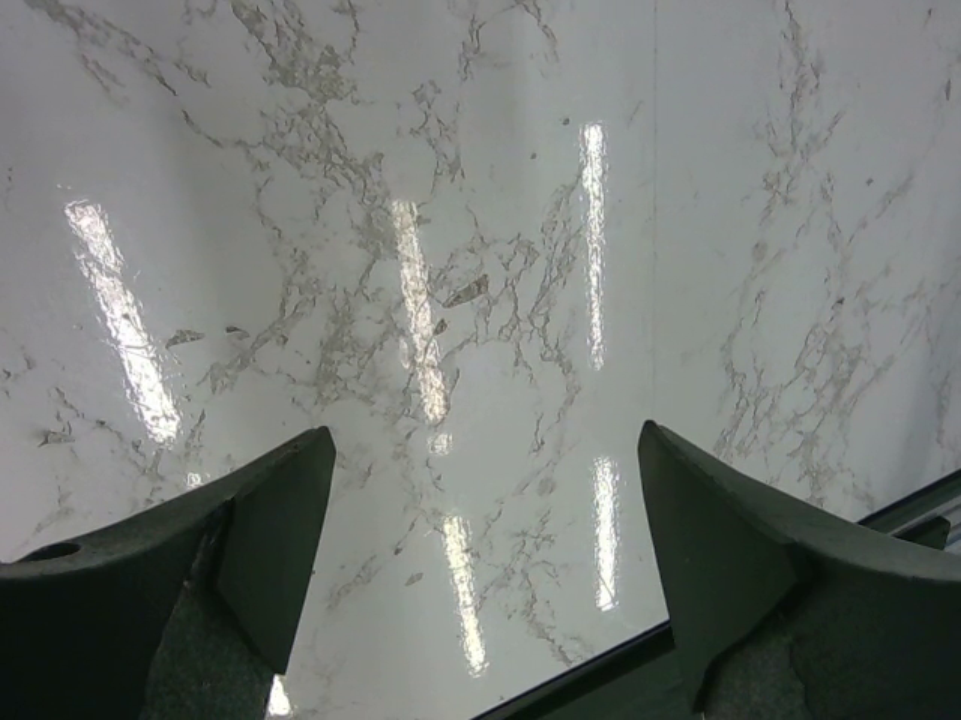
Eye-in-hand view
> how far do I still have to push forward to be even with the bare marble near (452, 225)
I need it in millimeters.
141
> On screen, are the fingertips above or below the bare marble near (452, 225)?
below
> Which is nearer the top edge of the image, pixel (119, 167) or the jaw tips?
pixel (119, 167)
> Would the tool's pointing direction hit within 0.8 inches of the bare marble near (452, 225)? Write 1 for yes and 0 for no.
0
